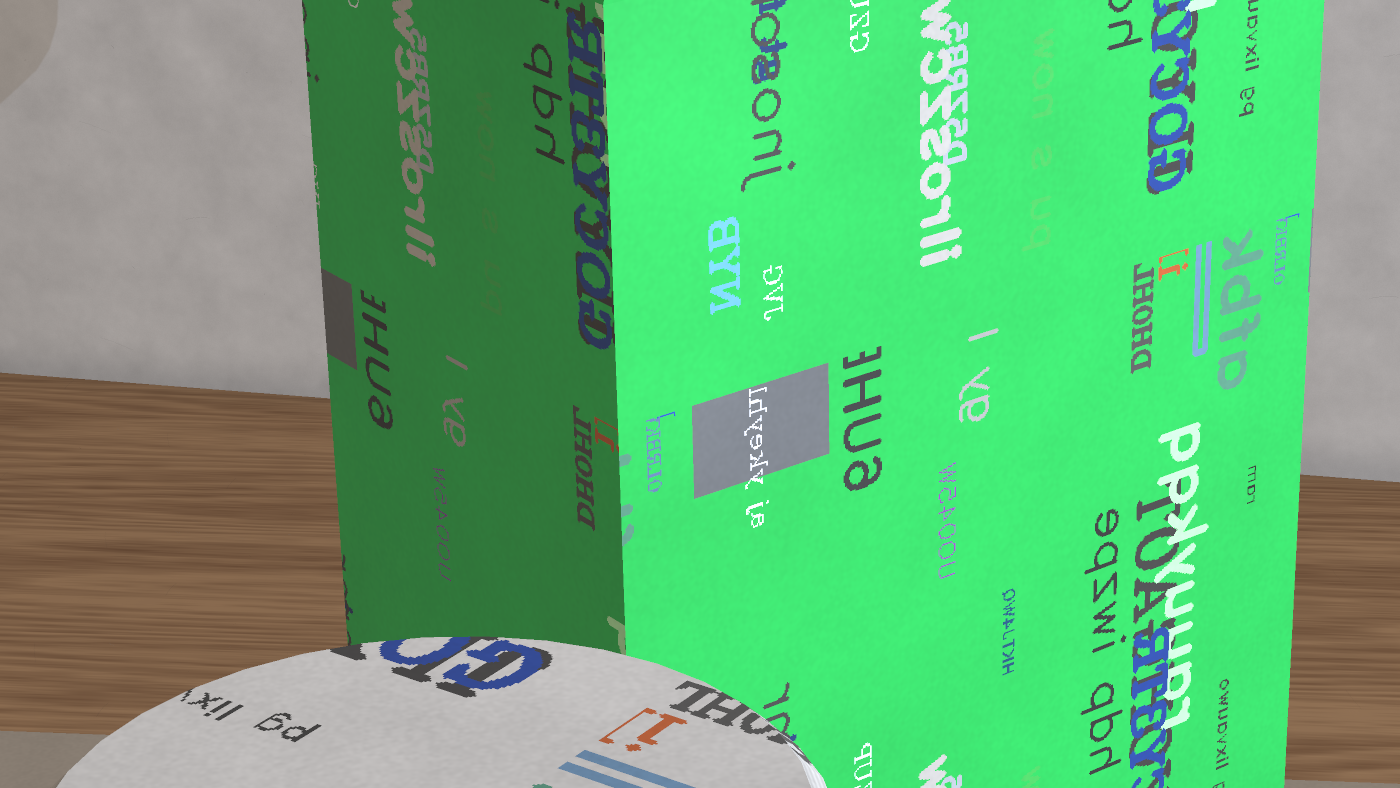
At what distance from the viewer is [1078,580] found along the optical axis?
1.377 feet

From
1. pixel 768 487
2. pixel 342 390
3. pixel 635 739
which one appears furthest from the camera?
pixel 342 390

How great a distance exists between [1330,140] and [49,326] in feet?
3.663

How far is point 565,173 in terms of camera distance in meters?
0.363

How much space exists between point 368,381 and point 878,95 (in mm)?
76

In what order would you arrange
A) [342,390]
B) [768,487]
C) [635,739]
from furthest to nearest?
1. [342,390]
2. [768,487]
3. [635,739]

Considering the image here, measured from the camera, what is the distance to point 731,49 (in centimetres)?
36.1

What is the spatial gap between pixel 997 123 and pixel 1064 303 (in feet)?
0.088

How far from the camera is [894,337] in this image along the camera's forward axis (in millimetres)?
388

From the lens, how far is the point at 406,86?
1.266ft

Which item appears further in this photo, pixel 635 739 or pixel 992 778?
pixel 992 778

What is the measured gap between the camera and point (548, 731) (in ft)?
1.019

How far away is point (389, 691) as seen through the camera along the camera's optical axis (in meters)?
0.318

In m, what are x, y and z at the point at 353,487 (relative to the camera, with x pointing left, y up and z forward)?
(0.042, -0.011, 0.422)

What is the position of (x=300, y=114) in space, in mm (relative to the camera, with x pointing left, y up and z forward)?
(332, 232, 2867)

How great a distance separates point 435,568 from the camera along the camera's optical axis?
410 millimetres

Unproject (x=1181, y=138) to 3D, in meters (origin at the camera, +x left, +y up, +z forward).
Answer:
(-0.057, 0.030, 0.406)

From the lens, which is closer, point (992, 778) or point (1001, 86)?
point (1001, 86)

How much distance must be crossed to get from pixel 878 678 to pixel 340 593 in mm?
2243

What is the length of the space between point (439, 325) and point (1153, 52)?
0.088 m

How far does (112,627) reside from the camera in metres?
2.580

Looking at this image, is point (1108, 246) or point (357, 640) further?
point (357, 640)

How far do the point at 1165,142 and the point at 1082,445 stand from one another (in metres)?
0.038
